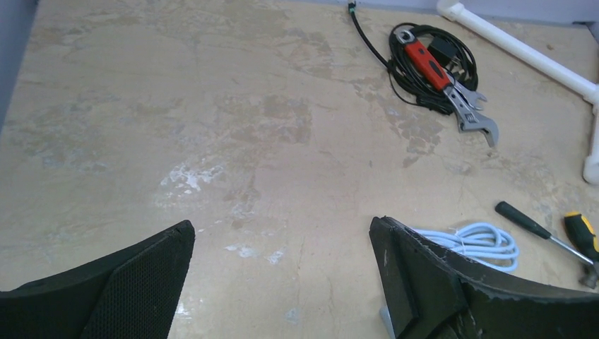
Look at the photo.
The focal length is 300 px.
1. Need to know how much deeper the spot at pixel (554, 119) is than the spot at pixel (253, 128). No need to be exact.
about 13 cm
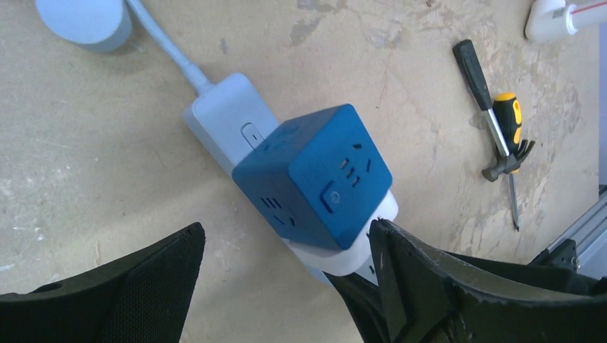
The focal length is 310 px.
2. Need to know how much deeper the spot at pixel (264, 129) is than the spot at pixel (137, 287). No need to be exact.
about 11 cm
